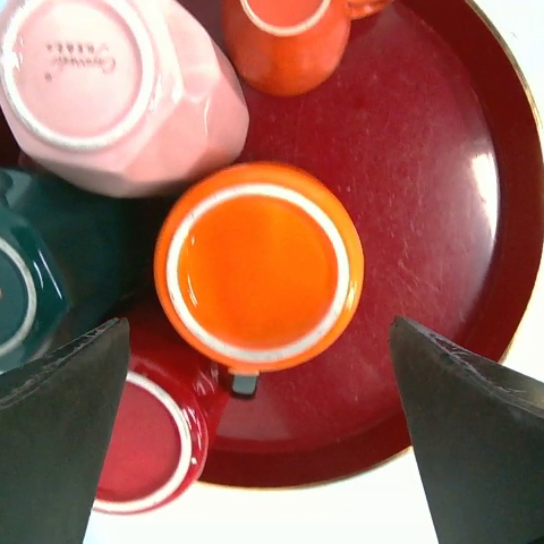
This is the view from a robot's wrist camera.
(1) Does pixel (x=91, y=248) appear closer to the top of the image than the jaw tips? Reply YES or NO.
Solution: YES
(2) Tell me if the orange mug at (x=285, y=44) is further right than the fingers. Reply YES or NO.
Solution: YES
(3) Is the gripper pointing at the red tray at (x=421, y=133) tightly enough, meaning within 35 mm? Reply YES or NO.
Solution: NO
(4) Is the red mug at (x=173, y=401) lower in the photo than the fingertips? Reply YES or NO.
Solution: YES
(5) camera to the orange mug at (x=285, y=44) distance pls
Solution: 184 mm
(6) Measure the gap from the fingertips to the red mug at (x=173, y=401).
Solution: 58 mm
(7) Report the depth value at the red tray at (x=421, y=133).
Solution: 234 mm
